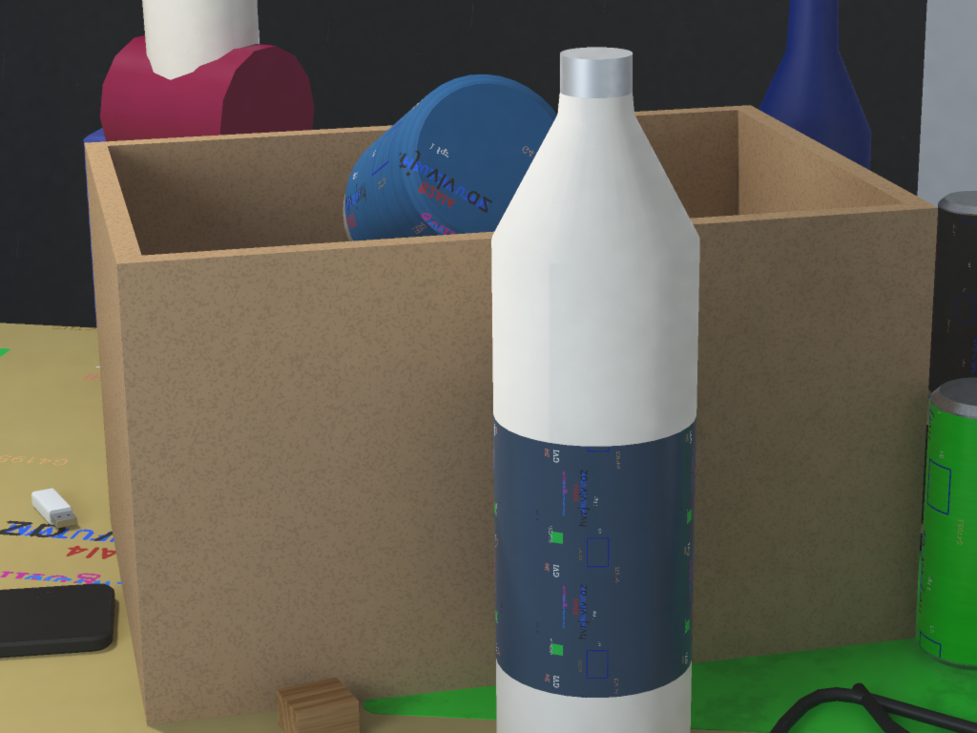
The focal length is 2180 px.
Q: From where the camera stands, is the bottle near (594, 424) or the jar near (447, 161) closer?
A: bottle
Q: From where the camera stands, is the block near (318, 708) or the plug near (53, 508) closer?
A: block
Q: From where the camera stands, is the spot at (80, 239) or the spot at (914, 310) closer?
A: spot at (914, 310)
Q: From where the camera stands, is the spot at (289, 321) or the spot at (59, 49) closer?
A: spot at (289, 321)
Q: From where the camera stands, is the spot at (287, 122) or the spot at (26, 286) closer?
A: spot at (287, 122)
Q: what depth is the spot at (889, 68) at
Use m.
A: 4.53
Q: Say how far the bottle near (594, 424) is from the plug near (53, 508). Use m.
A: 0.45
